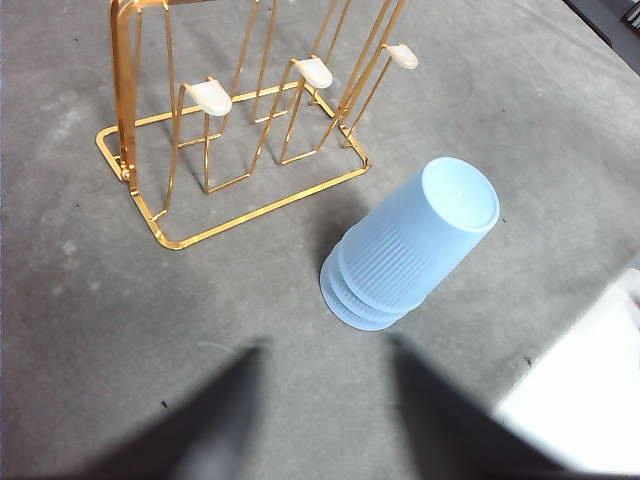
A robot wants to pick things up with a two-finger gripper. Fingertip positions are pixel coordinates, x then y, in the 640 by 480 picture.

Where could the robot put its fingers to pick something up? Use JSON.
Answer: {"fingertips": [[149, 123], [241, 107]]}

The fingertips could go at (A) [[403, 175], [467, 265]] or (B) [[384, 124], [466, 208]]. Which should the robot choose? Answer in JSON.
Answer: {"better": "A", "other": "finger_hits_object"}

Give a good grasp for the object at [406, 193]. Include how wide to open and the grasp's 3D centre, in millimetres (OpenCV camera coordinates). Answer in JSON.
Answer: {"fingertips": [[382, 179], [475, 268]], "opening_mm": 87, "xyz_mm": [68, -12, 308]}

